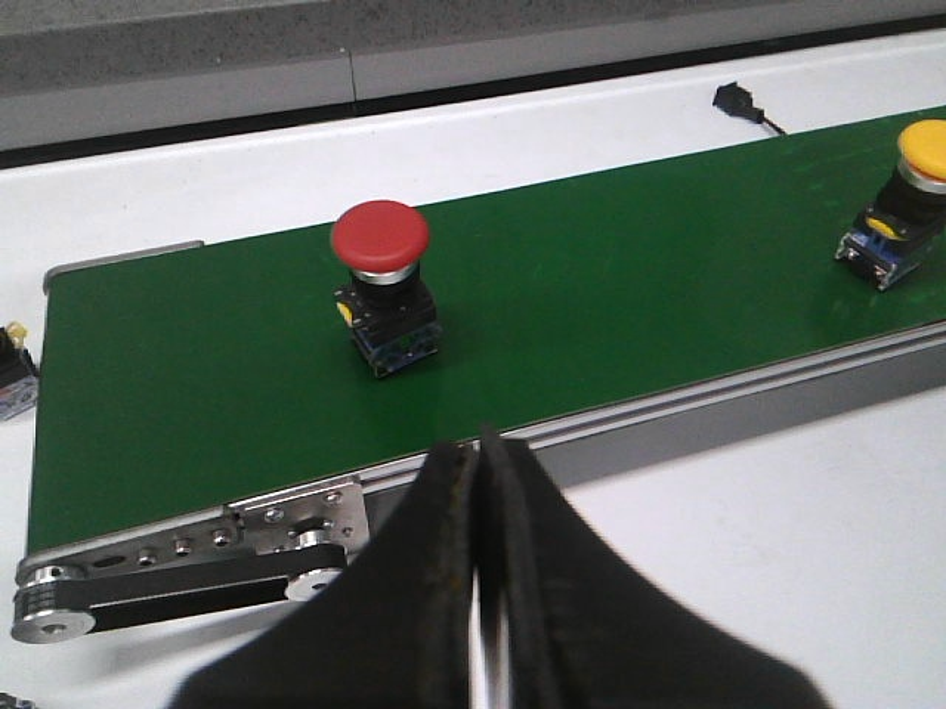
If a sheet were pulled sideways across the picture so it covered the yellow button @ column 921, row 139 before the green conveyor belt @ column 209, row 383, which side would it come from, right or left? right
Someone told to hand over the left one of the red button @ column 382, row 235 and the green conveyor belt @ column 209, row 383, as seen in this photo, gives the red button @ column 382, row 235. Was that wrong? yes
